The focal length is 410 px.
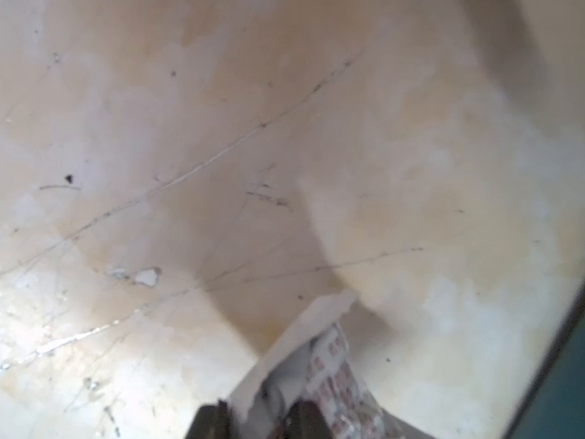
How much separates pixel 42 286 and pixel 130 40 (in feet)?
0.232

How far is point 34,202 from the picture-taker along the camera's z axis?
10.9 centimetres

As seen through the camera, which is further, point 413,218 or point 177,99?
point 413,218

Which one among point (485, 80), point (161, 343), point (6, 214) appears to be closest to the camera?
point (6, 214)

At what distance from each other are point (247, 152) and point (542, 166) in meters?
0.116

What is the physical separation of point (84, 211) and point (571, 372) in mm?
187

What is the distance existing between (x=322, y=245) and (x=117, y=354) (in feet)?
0.240

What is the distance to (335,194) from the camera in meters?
0.140

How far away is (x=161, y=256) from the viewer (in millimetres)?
124

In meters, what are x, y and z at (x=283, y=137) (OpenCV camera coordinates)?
(-0.003, -0.025, 0.130)

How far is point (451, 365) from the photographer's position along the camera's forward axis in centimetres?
17.1

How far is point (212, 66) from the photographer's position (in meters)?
0.118

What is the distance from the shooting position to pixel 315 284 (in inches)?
5.67

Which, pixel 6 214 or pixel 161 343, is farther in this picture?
pixel 161 343

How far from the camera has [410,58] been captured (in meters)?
0.139

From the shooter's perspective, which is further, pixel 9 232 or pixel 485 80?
pixel 485 80

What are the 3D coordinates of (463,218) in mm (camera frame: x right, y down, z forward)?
(62, -1, 159)

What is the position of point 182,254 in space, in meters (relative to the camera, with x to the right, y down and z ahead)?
(-0.034, 0.010, 0.126)

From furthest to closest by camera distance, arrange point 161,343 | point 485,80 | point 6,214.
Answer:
point 485,80 > point 161,343 > point 6,214

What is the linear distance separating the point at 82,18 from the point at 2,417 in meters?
0.110

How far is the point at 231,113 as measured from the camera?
123 millimetres

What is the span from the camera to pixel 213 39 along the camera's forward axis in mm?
117

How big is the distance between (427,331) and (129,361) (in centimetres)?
10.8
